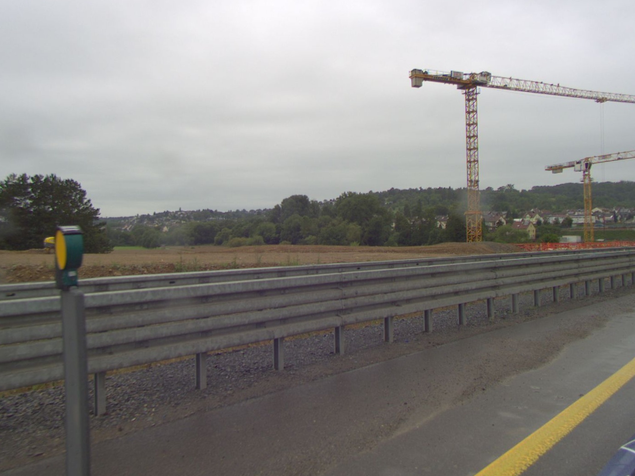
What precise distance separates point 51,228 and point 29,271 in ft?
231

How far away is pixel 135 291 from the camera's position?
10753mm

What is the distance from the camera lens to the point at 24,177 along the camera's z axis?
71240 millimetres

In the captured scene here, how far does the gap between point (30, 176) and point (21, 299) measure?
77851 mm

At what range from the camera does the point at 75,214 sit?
233 ft

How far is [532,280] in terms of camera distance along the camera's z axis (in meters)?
9.53

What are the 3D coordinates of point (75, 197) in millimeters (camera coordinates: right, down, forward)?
(-40753, -6601, 72783)

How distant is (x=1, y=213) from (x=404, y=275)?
78.9 meters

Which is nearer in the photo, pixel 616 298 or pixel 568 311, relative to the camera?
pixel 568 311

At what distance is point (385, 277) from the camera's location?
6.33m

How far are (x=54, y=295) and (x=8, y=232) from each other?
70.6 metres

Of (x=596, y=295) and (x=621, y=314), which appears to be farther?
(x=596, y=295)

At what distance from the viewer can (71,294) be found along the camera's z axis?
9.87m

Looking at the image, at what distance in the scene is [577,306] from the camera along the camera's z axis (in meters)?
9.68

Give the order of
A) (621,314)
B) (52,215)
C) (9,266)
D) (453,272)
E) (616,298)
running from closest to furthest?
(453,272) < (621,314) < (9,266) < (616,298) < (52,215)

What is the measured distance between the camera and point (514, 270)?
8.82 metres

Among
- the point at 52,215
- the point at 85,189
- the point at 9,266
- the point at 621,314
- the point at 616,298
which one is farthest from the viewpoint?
the point at 85,189

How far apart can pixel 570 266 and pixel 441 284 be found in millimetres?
5110

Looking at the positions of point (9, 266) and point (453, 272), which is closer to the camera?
point (453, 272)

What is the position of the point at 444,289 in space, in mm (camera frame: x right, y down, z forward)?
(1903, 750, 7198)

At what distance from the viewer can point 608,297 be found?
11.4 meters

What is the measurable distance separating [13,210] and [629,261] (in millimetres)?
78738

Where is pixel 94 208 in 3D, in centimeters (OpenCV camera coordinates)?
(-3806, -483, 7426)
